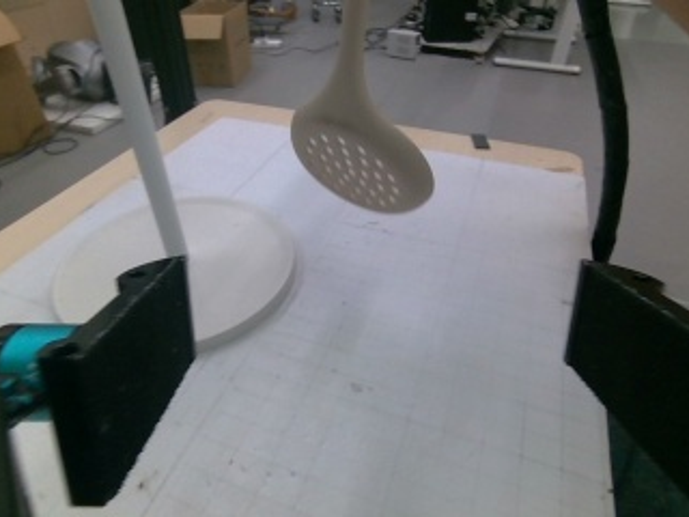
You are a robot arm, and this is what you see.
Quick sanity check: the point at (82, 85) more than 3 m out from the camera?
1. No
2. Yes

1. No

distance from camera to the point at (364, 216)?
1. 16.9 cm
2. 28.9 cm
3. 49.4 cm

3. 49.4 cm

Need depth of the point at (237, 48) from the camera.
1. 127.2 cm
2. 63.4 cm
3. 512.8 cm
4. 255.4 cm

4. 255.4 cm

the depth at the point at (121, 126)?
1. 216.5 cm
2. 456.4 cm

1. 216.5 cm

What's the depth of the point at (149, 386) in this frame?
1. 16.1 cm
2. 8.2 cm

2. 8.2 cm

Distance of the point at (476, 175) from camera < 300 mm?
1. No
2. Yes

1. No

